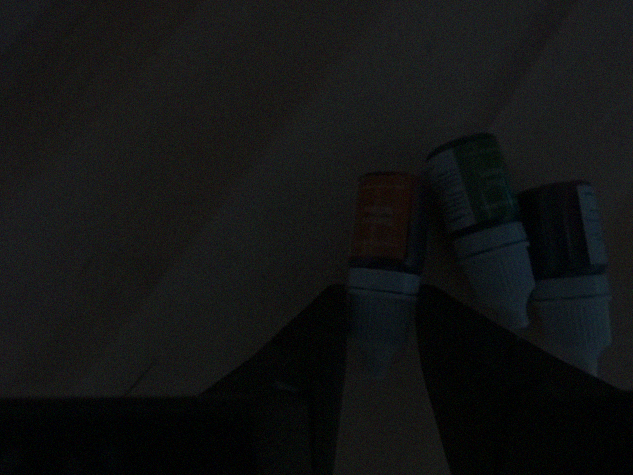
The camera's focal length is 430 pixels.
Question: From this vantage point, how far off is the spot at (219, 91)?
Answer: 4.8 inches

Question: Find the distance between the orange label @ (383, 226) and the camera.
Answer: 3.8 inches

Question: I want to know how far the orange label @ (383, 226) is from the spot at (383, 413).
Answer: 1.9 inches

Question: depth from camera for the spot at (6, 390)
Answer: 4.3 inches

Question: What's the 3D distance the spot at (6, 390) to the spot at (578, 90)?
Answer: 6.9 inches

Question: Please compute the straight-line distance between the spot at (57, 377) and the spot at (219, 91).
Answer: 3.3 inches

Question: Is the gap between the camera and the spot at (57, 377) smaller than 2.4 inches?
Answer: no

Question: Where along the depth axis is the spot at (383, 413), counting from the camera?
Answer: 4.2 inches

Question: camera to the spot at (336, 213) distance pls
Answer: 4.6 inches

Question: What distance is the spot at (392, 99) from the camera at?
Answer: 4.8 inches

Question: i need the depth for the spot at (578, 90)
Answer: 4.8 inches

